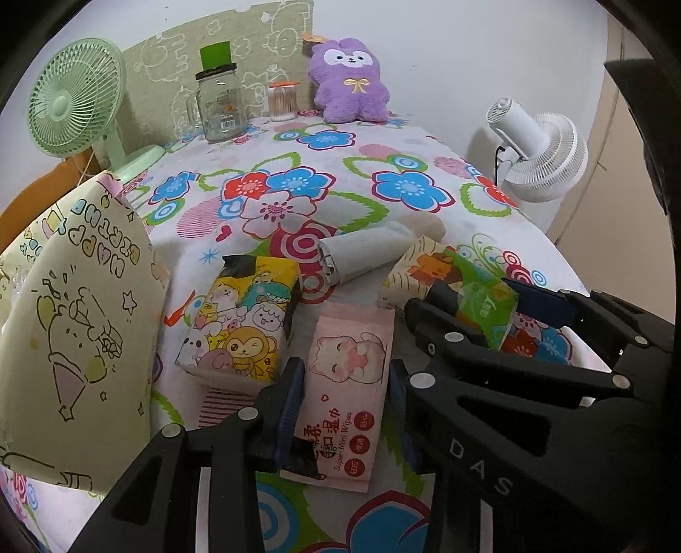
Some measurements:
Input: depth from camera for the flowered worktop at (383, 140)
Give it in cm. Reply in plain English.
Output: The camera sees the flowered worktop at (383, 140) at a depth of 32 centimeters.
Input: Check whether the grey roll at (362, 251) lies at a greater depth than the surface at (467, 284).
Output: Yes
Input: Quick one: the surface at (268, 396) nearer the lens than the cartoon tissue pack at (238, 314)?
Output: Yes
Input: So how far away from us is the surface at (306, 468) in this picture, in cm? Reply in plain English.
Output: Along the camera's viewing axis, the surface at (306, 468) is 9 centimeters out.
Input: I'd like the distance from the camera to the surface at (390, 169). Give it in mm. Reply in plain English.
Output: The camera sees the surface at (390, 169) at a depth of 256 millimeters.
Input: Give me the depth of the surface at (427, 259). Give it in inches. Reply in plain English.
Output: Along the camera's viewing axis, the surface at (427, 259) is 5 inches out.
